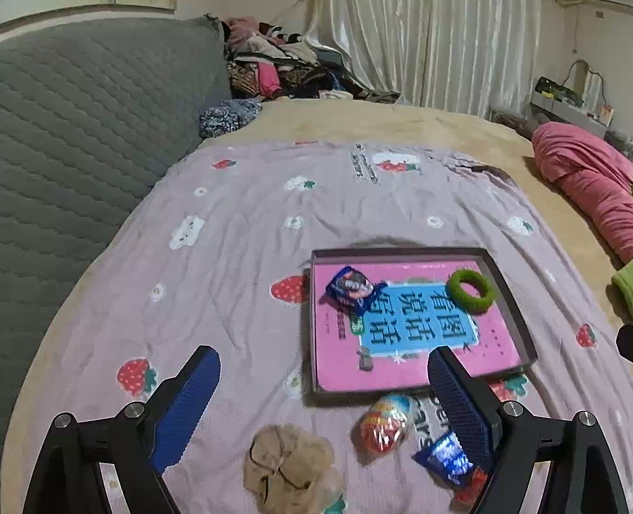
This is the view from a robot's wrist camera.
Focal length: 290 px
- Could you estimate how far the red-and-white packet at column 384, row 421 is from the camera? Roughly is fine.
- 244 mm
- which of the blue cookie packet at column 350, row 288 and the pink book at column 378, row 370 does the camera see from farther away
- The blue cookie packet
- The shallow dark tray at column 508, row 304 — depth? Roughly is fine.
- 371 mm
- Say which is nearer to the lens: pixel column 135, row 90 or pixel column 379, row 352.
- Pixel column 379, row 352
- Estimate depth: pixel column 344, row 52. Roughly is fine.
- 1957 mm
